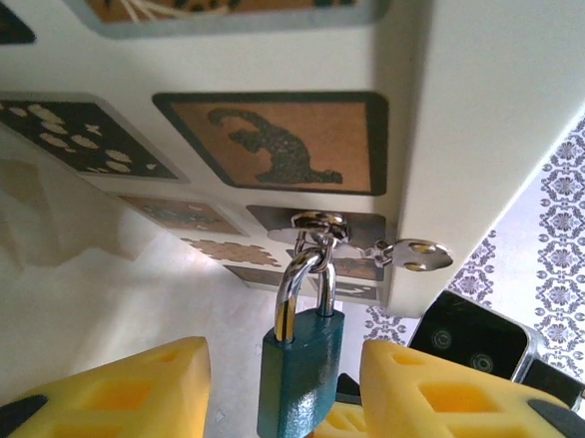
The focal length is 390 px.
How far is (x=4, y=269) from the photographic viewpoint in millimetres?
71

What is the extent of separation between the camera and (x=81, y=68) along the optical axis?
1.87 inches

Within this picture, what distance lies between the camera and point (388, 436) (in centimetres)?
7.3

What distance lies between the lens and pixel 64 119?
0.061 meters

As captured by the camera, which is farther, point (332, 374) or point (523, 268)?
point (523, 268)

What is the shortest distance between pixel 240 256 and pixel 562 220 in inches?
27.19

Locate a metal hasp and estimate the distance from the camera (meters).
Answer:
(317,224), 0.079 meters

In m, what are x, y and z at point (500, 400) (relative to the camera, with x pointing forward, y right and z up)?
(0.065, 0.034, -0.030)

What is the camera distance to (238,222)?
9.8cm

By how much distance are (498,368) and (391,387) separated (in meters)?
0.109

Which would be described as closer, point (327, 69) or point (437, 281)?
point (327, 69)

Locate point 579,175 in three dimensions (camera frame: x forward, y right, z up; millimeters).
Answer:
(650, 471, 72)

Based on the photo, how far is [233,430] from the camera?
196 mm

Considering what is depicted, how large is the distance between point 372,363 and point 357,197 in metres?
0.038

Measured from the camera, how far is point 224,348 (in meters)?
0.175

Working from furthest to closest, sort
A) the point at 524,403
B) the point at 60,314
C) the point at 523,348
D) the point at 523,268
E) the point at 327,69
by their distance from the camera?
the point at 523,268 > the point at 523,348 > the point at 60,314 > the point at 524,403 > the point at 327,69

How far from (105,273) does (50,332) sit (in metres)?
0.019

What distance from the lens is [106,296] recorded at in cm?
9.8
